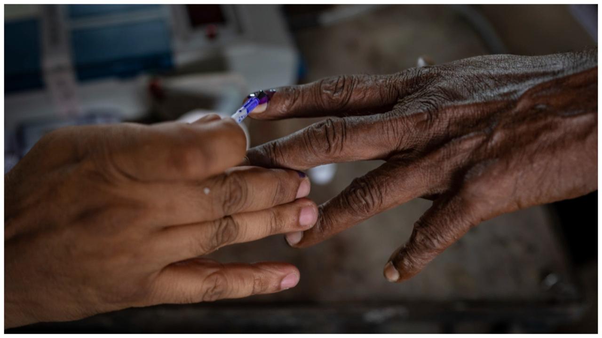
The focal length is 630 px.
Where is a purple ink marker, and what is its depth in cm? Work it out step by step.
Pixel: (249, 105)
Edge pixels: (234, 119), (265, 92)
Size in the image = √((265 - 234)² + (119 - 92)²) = 41 px
True size ≈ 2.2 cm
Distance from the camera = focal length · true size / size in the image = 630 · 2.2 / 41 = 33.8 cm
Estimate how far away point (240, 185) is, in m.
0.303
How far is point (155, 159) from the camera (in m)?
0.277
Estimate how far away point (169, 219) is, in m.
0.292
